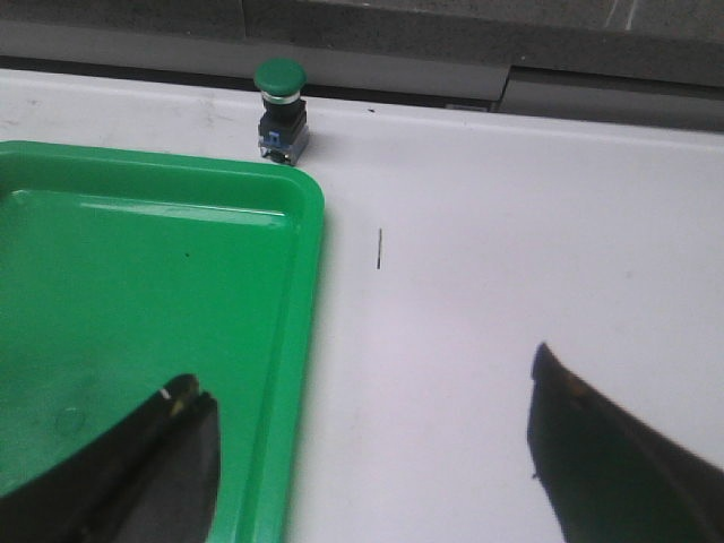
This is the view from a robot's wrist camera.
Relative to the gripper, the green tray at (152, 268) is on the left.
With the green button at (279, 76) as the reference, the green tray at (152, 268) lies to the left in the picture.
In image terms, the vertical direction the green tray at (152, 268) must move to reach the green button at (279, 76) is up.
